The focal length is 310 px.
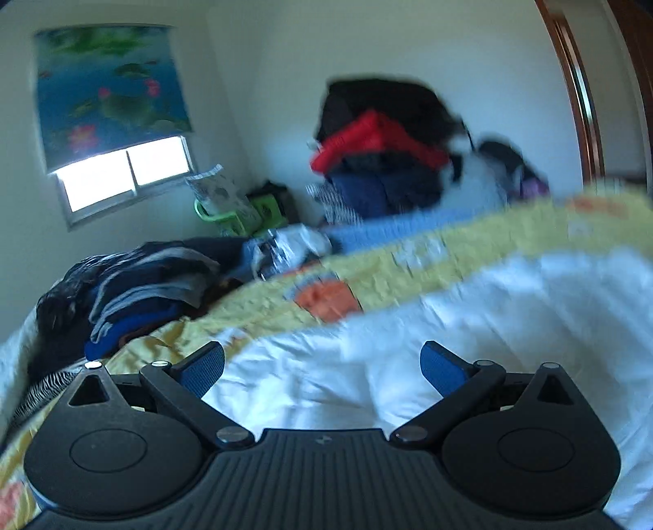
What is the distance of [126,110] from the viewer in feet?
5.343

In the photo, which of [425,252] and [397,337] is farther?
[425,252]

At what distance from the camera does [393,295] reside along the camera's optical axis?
396 mm

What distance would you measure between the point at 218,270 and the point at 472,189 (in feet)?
4.326

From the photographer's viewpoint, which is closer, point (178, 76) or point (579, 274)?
point (579, 274)

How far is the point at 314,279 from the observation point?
523 millimetres

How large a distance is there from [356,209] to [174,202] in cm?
141.5

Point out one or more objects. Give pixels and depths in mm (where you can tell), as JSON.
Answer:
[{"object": "yellow patterned bedspread", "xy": [449, 253], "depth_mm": 466}, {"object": "window", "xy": [122, 179]}, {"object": "green basket", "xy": [244, 212], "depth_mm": 2054}, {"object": "white quilted jacket", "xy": [469, 326]}]

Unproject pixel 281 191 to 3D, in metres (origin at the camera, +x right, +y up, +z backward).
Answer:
(-0.323, 0.671, -2.480)

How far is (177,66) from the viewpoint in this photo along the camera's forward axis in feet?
6.345

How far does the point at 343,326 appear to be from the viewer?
0.281m

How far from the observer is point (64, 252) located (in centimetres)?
134.7

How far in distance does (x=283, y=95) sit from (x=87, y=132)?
5.076 feet

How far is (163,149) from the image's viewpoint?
1966mm

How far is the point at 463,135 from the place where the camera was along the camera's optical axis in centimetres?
152.5

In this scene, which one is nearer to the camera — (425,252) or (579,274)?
(579,274)

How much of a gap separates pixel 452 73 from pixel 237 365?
207.9 cm

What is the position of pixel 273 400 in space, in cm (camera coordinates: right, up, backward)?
(-3.5, -9.6, -21.1)
